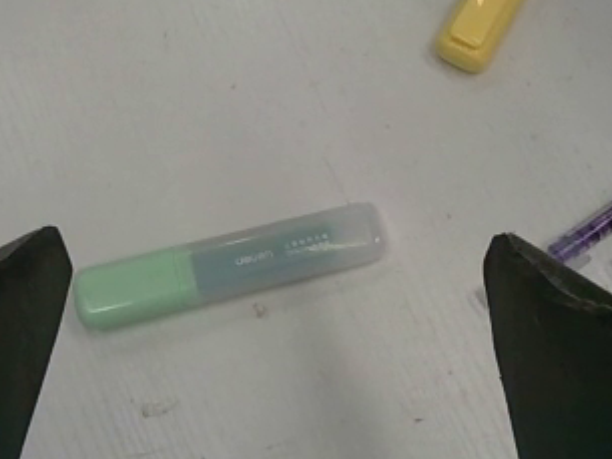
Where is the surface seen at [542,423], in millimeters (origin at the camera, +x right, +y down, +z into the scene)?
(35, 29, 120)

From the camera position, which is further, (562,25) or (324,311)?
(562,25)

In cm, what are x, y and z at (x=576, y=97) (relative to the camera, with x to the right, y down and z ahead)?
(11.3, -5.5, 32.4)

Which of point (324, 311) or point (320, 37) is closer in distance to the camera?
point (324, 311)

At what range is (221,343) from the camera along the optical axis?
305mm

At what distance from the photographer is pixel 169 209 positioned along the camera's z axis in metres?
0.32

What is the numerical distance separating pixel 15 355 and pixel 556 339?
84 mm

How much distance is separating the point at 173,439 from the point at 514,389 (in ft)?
0.62

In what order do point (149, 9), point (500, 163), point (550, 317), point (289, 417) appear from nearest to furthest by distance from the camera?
point (550, 317) → point (289, 417) → point (500, 163) → point (149, 9)

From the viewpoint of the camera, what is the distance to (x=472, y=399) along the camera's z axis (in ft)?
0.96

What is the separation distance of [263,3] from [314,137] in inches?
2.71

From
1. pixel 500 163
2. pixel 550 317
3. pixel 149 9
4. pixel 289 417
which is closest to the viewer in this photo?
pixel 550 317

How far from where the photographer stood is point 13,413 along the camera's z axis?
12.8cm

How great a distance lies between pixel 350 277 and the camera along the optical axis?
31.0 cm

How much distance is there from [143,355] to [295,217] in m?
0.08

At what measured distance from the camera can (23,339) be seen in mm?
130

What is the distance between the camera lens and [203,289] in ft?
0.98

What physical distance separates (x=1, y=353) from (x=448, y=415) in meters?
0.20

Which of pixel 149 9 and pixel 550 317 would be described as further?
pixel 149 9

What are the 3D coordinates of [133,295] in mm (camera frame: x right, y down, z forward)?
(-65, 25, 300)

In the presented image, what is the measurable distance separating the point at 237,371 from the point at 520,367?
185 mm

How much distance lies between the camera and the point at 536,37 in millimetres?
332

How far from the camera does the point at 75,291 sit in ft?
0.99
